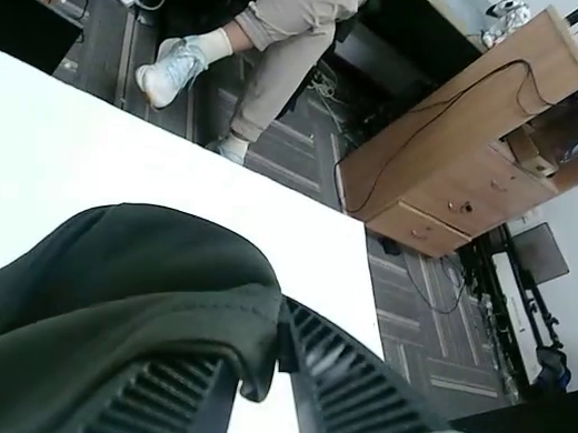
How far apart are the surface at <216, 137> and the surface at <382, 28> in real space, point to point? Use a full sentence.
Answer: The 3D distance between the surface at <216, 137> and the surface at <382, 28> comes to 0.95 metres.
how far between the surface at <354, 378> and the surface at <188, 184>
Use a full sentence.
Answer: Measured in 3D, the distance from the surface at <354, 378> to the surface at <188, 184> is 0.39 metres.
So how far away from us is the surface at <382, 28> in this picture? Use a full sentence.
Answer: Seen from the camera, the surface at <382, 28> lies at a depth of 2.13 metres.
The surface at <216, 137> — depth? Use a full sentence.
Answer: From where the picture was taken, the surface at <216, 137> is about 1.66 metres away.
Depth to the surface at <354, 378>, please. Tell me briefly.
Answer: The camera depth at the surface at <354, 378> is 0.10 metres.
